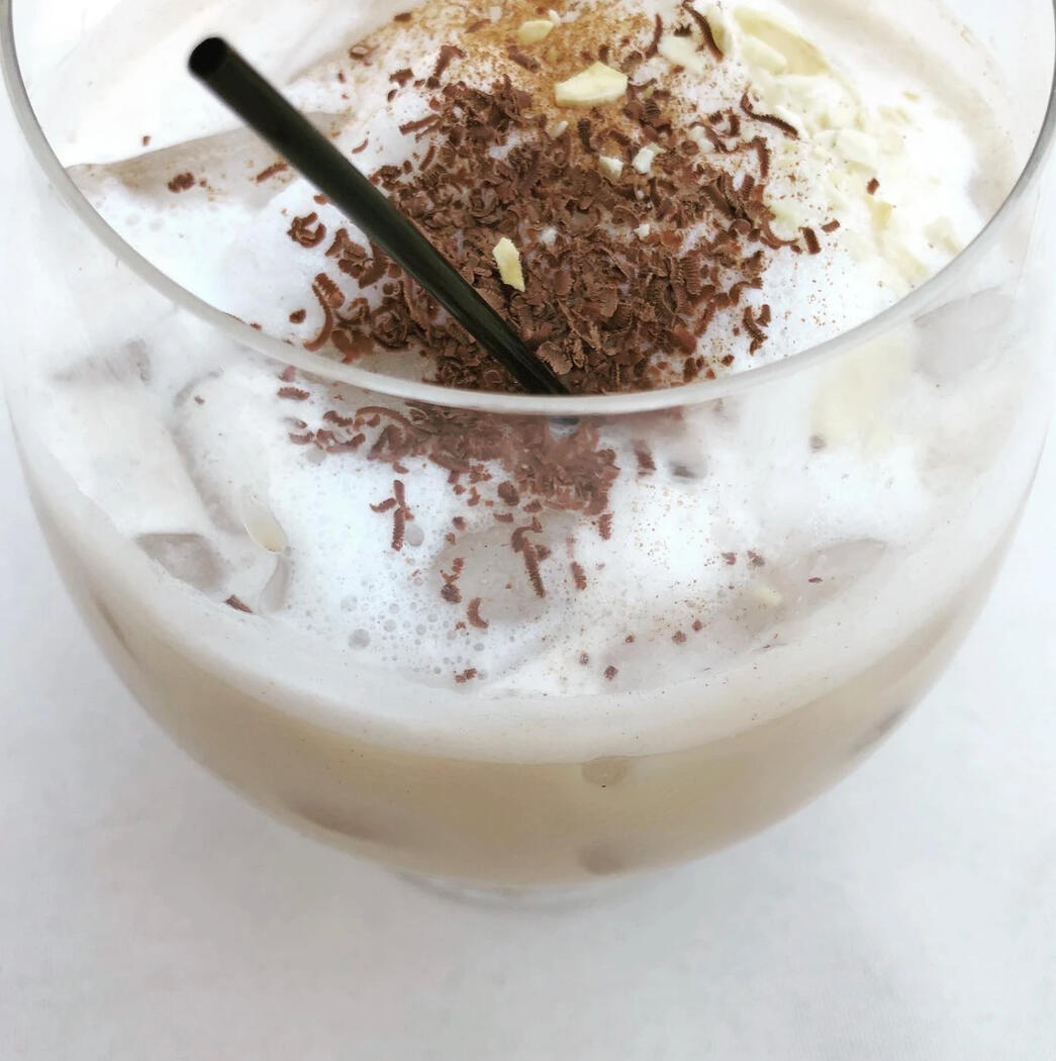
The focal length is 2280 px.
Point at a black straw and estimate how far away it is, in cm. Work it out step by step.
Location: (365, 206)
Edges: (199, 46), (563, 394)
Size in the image = √((563 − 199)² + (394 − 46)²) = 504 px
Actual size ≈ 4.4 cm
Depth = focal length × actual size / size in the image = 2280 × 4.4 / 504 = 19.9 cm
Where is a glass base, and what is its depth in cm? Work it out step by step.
Location: (530, 892)
Edges: (398, 875), (653, 877)
Size in the image = √((653 − 398)² + (877 − 875)²) = 255 px
Actual size ≈ 3.0 cm
Depth = focal length × actual size / size in the image = 2280 × 3.0 / 255 = 26.8 cm
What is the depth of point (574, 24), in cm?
28.2
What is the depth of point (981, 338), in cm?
21.7
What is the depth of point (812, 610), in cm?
21.2
